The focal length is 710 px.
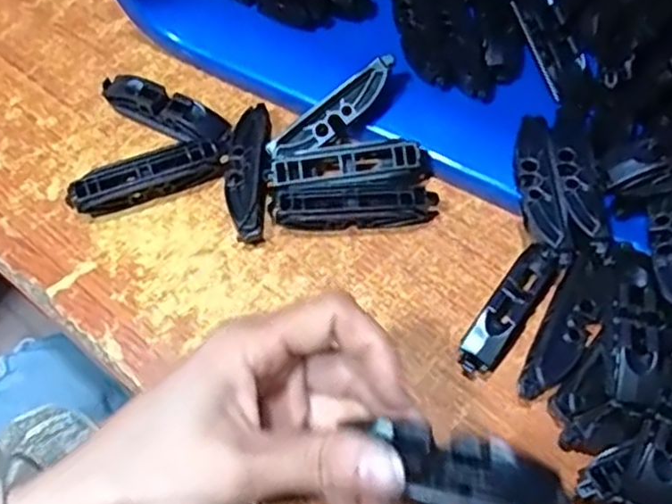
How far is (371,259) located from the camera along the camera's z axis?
35.8cm

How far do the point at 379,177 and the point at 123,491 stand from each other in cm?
20.0

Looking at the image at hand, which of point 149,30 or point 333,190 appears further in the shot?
point 149,30

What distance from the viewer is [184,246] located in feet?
1.177

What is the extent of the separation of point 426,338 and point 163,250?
0.138 m

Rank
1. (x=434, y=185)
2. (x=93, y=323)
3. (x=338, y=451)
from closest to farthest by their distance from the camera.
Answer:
(x=338, y=451) < (x=93, y=323) < (x=434, y=185)

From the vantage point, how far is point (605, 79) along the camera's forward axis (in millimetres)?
357

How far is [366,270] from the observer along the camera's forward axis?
355 mm

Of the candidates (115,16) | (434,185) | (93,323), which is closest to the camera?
(93,323)

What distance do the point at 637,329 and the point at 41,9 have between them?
38.1 centimetres

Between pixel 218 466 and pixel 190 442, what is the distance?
12 mm

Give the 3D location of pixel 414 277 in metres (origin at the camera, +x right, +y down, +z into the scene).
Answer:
(0.039, 0.013, 0.353)

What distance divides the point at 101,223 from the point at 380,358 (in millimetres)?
193

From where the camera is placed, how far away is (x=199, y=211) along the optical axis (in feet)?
1.210

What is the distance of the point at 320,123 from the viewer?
0.364 meters

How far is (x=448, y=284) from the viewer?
352mm

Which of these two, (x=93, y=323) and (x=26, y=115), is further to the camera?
(x=26, y=115)

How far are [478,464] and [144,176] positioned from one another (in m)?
0.223

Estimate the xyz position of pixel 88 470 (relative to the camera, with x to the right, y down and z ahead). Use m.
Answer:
(-0.078, 0.069, 0.225)

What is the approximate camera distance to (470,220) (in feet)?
1.210

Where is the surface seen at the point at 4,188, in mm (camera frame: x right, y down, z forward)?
(-175, -34, 373)

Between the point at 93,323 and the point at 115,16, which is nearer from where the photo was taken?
the point at 93,323

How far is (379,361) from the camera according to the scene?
0.781 ft
